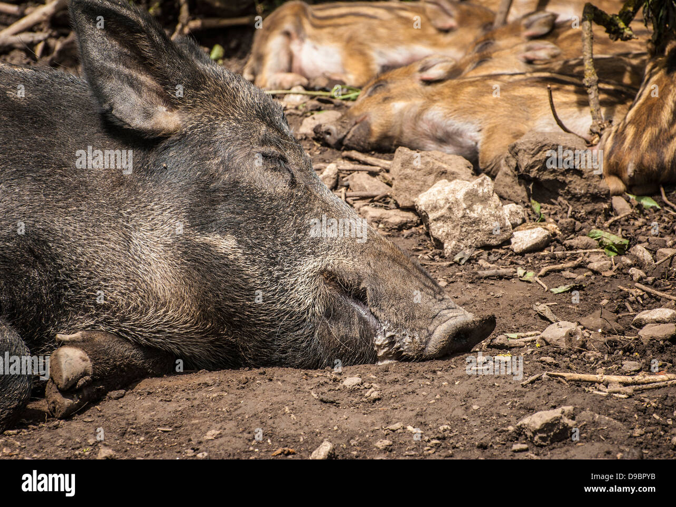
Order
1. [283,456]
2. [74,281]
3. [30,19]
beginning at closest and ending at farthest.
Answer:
[283,456] → [74,281] → [30,19]

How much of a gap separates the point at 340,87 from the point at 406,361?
13.0 ft

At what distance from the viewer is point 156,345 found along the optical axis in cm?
297

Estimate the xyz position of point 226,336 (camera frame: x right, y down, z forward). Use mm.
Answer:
(-516, 382, 2950)

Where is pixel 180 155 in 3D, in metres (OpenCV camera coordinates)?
(-0.75, -0.47, 3.03)

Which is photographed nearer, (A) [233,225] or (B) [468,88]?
(A) [233,225]

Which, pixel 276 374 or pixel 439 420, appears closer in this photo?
pixel 439 420

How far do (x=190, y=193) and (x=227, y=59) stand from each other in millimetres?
5377

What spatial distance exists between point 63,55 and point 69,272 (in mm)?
4998

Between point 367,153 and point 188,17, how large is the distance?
11.6ft

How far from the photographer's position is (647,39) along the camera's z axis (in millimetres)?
5006

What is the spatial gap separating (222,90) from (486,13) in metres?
4.90

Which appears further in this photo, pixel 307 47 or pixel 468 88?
pixel 307 47

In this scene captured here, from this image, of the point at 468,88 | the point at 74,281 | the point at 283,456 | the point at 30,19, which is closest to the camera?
the point at 283,456

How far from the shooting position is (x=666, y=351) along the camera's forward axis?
2.75 metres

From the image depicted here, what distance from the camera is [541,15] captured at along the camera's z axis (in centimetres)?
587

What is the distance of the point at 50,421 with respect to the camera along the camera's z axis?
256 cm

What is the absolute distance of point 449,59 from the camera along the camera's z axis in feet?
19.1

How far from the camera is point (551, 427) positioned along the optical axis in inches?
85.3

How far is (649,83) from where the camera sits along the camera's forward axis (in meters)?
4.36

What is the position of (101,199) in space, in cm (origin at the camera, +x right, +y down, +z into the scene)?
(-110, -25, 298)

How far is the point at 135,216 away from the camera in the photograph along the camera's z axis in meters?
2.99
